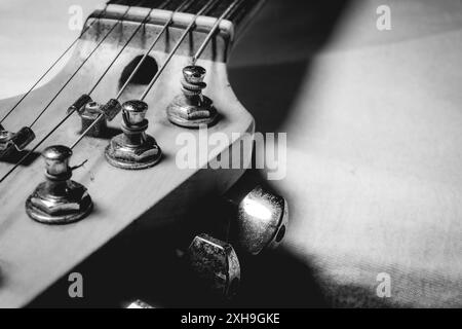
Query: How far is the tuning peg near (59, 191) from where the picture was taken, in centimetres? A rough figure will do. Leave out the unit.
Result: 18
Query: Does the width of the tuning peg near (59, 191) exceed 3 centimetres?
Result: No
